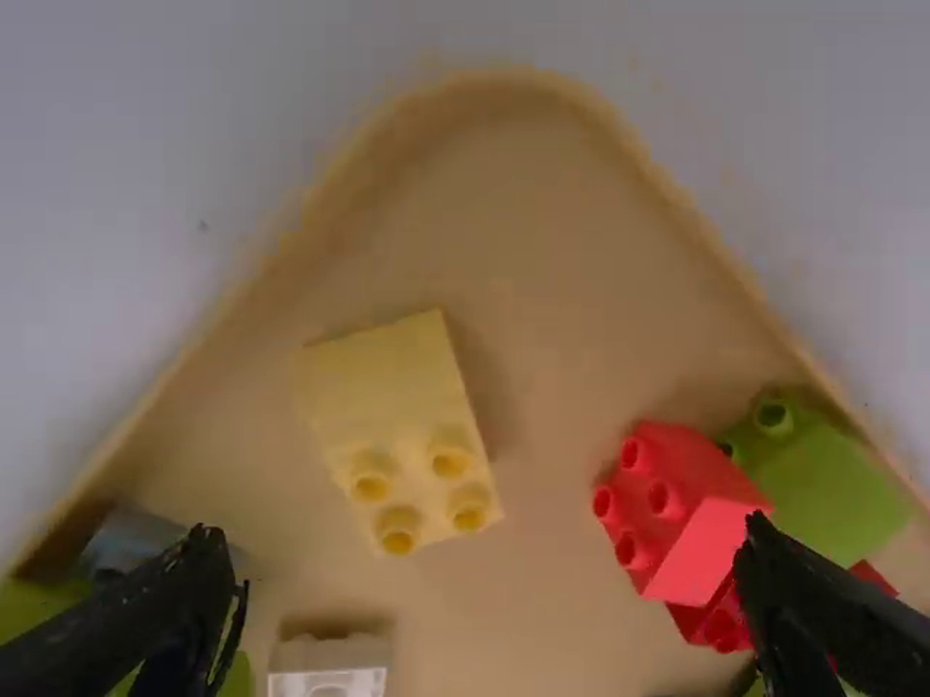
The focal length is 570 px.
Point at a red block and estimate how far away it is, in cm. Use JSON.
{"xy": [676, 508], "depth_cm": 12.5}
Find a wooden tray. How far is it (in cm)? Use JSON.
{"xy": [552, 234], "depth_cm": 12.1}
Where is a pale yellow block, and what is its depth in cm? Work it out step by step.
Pixel: (400, 427)
Edges: (359, 331), (427, 545)
Apparent size = √((427 − 359)² + (545 − 331)²) = 225 px
Real size ≈ 5.0 cm
Depth = focal length × real size / apparent size = 570 × 5.0 / 225 = 12.7 cm
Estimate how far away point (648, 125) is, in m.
0.12
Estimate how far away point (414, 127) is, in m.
0.11
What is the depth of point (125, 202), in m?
0.11
